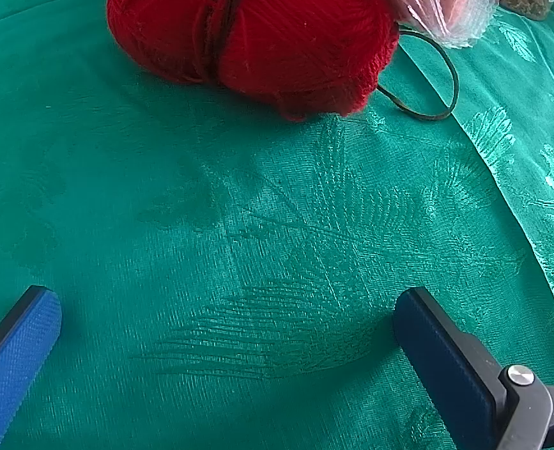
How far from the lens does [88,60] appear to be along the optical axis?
161 millimetres

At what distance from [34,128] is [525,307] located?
0.674 ft

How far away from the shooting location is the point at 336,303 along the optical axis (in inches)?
4.67

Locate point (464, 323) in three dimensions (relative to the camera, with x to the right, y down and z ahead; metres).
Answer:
(0.063, 0.034, 0.119)

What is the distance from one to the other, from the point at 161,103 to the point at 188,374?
0.106 metres

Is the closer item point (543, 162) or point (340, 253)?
point (340, 253)

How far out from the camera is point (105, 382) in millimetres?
98

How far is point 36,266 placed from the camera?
0.111 m

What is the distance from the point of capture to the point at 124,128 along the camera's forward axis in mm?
142

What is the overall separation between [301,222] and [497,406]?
0.085m

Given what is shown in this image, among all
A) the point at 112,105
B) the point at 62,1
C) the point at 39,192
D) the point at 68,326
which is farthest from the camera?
the point at 62,1

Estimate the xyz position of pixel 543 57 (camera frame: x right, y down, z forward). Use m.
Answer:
(0.191, -0.106, 0.210)

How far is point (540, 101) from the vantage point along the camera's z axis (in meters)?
0.184

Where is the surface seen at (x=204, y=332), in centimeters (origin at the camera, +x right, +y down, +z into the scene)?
(-2.0, 3.1, 11.0)

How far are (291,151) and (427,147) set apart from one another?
0.193 ft

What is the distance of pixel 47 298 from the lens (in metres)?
0.097

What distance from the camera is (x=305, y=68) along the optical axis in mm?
119

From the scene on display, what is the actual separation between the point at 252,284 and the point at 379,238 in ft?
0.151

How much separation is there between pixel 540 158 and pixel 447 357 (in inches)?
5.19

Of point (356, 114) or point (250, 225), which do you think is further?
point (356, 114)

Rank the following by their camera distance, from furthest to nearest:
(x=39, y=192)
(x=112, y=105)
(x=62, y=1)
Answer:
(x=62, y=1)
(x=112, y=105)
(x=39, y=192)

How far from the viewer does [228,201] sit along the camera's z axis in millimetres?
132
